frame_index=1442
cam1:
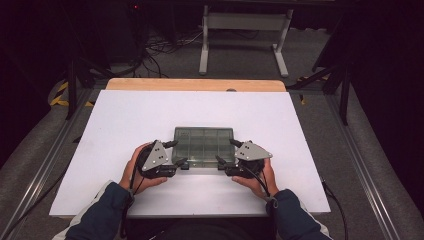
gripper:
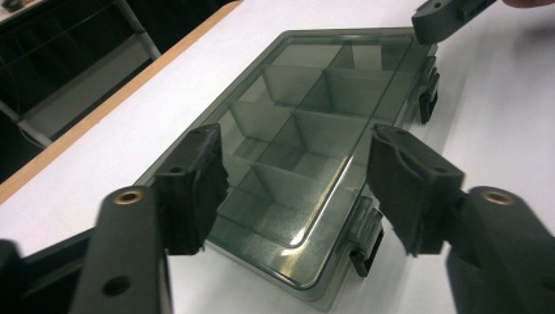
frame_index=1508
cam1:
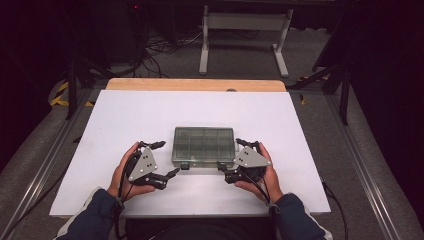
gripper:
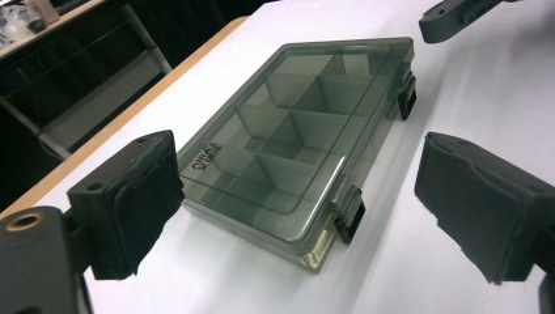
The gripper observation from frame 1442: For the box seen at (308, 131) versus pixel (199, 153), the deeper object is the box seen at (308, 131).
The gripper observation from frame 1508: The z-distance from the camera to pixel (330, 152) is 0.174 m.
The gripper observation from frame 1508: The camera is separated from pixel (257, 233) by 0.158 m.
